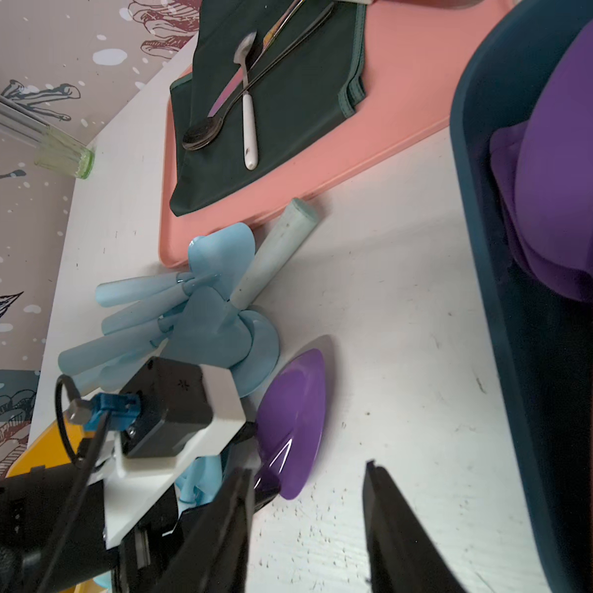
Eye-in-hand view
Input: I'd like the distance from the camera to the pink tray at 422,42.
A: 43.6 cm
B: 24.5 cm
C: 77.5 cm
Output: B: 24.5 cm
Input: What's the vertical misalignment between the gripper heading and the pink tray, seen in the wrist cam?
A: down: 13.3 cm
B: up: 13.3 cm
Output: B: up: 13.3 cm
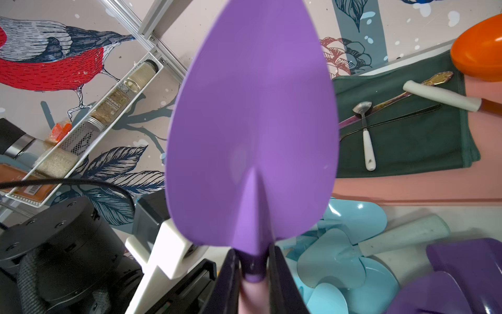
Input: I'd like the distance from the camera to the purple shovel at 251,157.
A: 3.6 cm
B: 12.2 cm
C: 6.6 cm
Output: C: 6.6 cm
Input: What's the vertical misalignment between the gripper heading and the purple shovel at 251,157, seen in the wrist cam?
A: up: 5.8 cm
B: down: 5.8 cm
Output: A: up: 5.8 cm
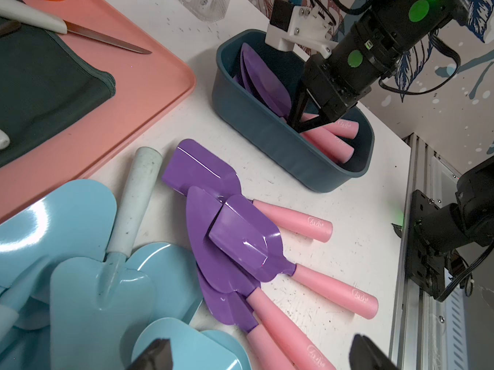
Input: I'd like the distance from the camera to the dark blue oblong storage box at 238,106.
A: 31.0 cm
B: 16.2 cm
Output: A: 31.0 cm
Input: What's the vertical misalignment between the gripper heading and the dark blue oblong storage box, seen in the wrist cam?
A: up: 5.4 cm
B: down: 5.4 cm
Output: A: up: 5.4 cm
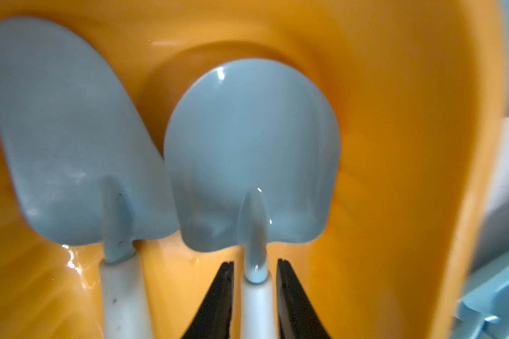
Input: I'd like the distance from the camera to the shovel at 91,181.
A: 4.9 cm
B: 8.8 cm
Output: B: 8.8 cm
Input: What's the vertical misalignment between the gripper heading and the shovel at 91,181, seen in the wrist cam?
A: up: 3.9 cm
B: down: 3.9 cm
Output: A: up: 3.9 cm
